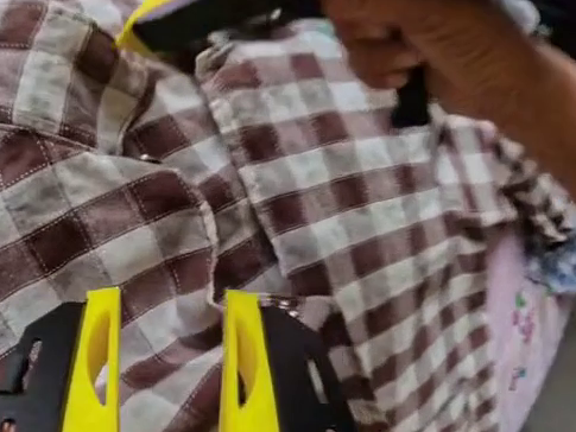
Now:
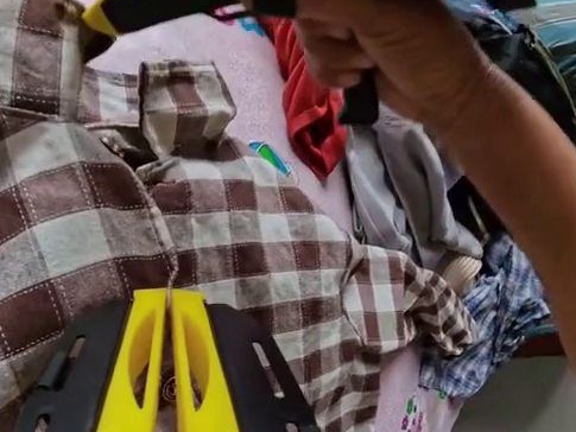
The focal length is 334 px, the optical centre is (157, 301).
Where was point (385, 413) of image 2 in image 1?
[495, 303]
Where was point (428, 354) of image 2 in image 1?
[530, 241]
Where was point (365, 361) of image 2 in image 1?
[469, 237]
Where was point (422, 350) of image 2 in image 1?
[524, 237]
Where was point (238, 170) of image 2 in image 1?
[298, 45]
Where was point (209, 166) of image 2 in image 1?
[268, 44]
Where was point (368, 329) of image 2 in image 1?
[467, 200]
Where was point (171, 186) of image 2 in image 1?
[236, 66]
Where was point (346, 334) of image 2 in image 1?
[445, 204]
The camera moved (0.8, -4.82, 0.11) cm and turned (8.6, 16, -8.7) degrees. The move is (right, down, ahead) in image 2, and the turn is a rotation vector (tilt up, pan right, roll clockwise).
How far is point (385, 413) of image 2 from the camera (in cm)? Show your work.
Match in image 1: (495, 303)
Lens distortion: too large to triangulate
Depth ≈ 42.5 cm
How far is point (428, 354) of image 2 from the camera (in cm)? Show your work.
Match in image 1: (530, 241)
Lens distortion: too large to triangulate
Depth ≈ 50.6 cm
